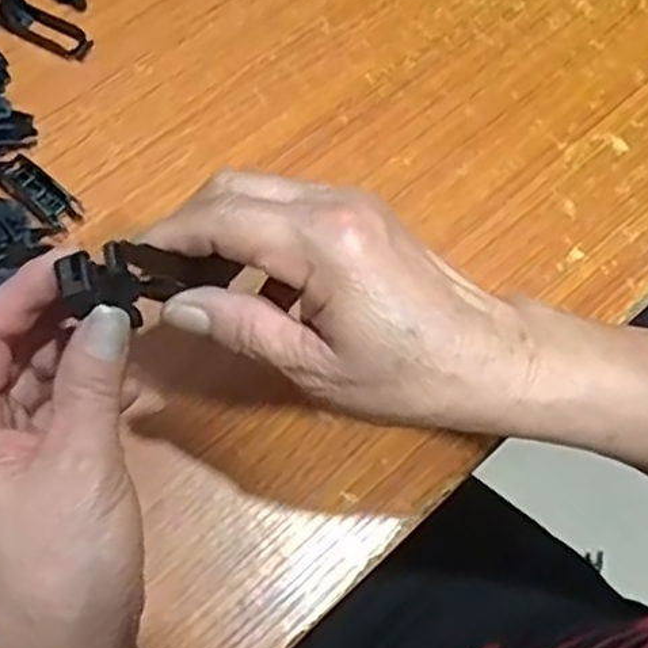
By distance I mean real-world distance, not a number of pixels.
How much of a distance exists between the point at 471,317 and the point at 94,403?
0.427 feet

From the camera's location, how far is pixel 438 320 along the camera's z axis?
272 mm

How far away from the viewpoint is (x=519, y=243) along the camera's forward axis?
0.448 m

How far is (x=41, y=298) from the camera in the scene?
273 millimetres

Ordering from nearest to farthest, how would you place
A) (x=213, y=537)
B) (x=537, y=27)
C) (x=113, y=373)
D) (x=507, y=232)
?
1. (x=113, y=373)
2. (x=213, y=537)
3. (x=507, y=232)
4. (x=537, y=27)

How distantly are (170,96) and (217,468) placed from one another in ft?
0.697

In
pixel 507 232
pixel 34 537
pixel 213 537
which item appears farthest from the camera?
pixel 507 232

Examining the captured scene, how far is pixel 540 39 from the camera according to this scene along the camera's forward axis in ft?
1.626

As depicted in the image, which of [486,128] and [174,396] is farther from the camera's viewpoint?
[486,128]

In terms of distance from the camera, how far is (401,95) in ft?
1.548

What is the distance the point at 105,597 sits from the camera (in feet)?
0.832

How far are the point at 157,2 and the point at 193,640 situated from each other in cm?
35.2

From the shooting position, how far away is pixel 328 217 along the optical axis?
263mm

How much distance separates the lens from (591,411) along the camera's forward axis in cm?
29.2

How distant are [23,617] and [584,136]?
38.3 cm

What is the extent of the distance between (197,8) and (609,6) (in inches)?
9.71

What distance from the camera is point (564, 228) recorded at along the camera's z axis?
17.80 inches

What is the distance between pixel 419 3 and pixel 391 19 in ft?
0.069

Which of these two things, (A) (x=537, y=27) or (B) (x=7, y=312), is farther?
(A) (x=537, y=27)

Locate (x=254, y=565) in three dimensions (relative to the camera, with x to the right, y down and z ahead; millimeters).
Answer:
(-32, 109, 370)

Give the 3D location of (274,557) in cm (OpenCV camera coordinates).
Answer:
(-2.3, 10.6, 37.2)

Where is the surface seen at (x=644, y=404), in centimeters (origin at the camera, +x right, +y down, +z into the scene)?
(11.1, 2.8, 29.8)

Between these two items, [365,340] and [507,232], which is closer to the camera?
[365,340]
